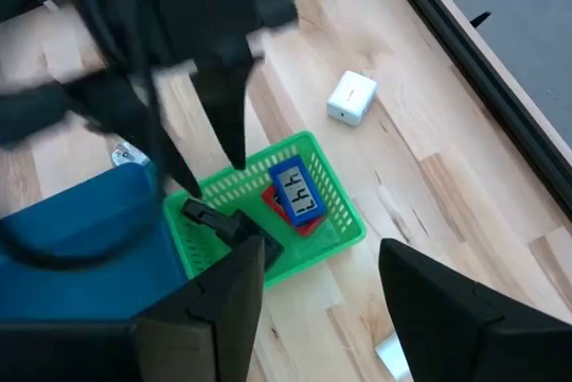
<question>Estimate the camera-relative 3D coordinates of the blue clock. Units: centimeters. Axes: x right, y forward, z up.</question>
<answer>(1.1, 32.6, -1.1)</answer>
